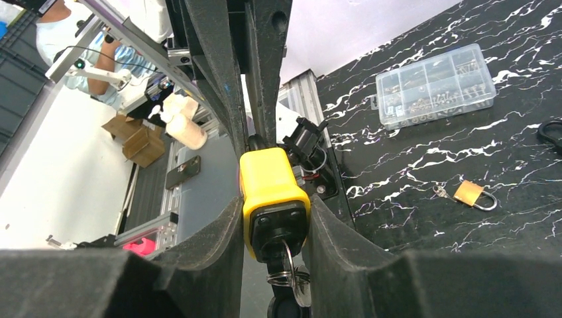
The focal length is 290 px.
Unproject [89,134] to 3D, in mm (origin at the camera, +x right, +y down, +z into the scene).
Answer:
(-1586, -229, 2347)

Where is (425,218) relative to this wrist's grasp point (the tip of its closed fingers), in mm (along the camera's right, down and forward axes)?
(257, 80, 347)

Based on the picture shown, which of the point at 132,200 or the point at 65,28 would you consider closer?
the point at 65,28

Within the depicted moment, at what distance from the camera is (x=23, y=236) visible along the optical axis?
67.86 inches

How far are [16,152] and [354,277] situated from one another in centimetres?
250.1

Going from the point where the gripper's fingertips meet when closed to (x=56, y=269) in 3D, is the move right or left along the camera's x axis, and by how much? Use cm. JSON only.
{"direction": "left", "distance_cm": 1.8}

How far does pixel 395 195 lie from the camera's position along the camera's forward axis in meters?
0.542

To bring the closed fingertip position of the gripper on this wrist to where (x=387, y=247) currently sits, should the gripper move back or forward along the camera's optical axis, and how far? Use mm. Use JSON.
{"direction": "forward", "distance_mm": 358}

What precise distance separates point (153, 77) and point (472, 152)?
1310mm

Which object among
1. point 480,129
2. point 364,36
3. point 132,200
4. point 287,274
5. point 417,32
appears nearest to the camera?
point 287,274

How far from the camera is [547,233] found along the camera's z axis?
40.2 centimetres

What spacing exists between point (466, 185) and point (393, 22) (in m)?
0.475

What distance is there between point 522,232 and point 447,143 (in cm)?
18.8

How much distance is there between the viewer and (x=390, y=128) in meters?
0.607

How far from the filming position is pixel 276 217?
115 millimetres

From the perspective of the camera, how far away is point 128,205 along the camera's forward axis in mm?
2355

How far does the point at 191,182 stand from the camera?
896 mm

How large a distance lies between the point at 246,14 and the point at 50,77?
34.68 inches

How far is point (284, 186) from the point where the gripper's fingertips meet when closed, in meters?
0.031

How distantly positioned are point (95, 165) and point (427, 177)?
2491 mm

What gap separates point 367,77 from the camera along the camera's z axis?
0.723 meters

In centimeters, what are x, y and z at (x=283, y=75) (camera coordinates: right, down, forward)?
(0.7, -25.7, 85.8)

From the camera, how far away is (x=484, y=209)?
0.452m

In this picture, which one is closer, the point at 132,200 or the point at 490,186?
the point at 490,186

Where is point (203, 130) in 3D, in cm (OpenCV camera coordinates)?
(-26.1, -10.3, 95.6)

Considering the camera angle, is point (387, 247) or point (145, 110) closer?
point (387, 247)

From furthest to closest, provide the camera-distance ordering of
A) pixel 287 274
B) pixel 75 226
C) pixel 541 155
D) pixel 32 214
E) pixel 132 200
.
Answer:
pixel 132 200 > pixel 75 226 > pixel 32 214 > pixel 541 155 > pixel 287 274
